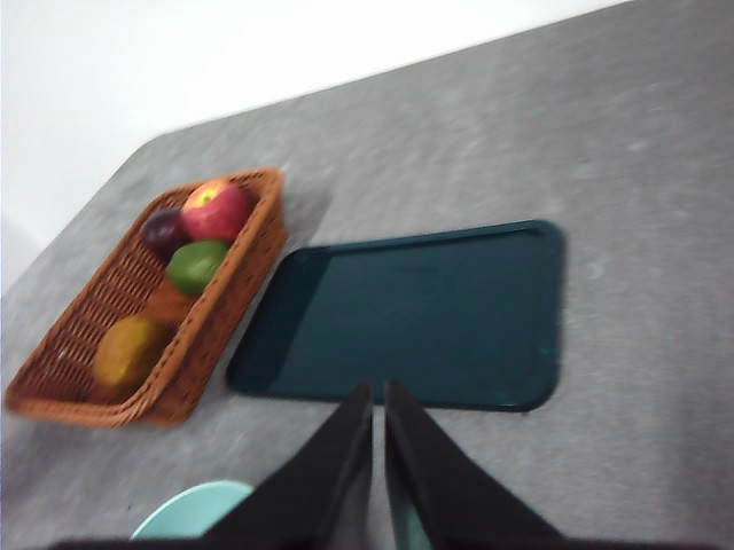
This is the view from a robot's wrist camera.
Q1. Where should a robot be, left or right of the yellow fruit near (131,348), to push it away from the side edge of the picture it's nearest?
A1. Left.

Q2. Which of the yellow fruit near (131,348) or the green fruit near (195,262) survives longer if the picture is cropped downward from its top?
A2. The yellow fruit.

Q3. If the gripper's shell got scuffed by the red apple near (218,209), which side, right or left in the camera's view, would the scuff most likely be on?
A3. Left.

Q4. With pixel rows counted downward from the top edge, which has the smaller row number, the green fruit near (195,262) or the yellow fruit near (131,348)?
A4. The green fruit.

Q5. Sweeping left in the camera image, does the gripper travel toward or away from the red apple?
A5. Toward.

